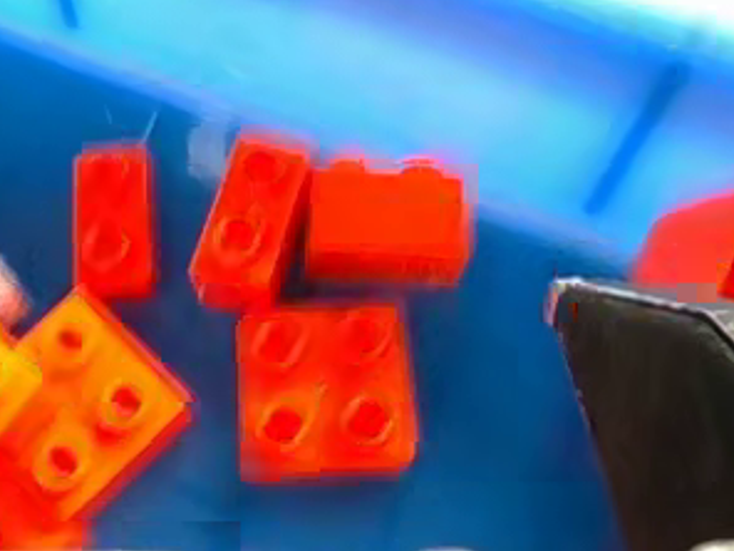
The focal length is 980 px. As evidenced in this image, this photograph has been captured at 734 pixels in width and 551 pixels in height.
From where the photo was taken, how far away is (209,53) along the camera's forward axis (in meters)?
0.196

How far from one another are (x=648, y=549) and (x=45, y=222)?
147mm

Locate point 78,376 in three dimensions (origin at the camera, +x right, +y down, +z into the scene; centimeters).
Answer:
(-5.2, 1.8, 17.2)

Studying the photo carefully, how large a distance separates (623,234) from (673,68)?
4.9 cm

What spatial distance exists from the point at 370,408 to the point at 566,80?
66 mm

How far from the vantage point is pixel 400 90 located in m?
0.186

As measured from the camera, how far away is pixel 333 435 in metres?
0.180

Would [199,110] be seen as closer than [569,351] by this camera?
No

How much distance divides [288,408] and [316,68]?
2.54 inches

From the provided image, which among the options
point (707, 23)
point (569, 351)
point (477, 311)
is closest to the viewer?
point (569, 351)

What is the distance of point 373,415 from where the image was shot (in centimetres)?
18.2

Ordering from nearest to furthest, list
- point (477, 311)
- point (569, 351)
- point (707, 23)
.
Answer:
point (569, 351) < point (707, 23) < point (477, 311)

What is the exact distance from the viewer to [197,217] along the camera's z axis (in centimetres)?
20.2

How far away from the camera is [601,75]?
16.8 cm

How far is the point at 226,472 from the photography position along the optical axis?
0.598ft

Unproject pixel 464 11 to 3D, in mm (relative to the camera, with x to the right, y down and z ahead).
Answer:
(16, -43, 166)

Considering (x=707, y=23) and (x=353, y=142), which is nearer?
(x=707, y=23)

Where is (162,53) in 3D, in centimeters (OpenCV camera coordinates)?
(-4.3, -4.7, 20.3)

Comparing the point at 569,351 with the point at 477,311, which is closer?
the point at 569,351

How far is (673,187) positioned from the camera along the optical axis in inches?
7.33

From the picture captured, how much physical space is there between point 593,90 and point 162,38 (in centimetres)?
8.6

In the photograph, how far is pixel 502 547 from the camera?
0.181m

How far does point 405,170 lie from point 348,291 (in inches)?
1.05
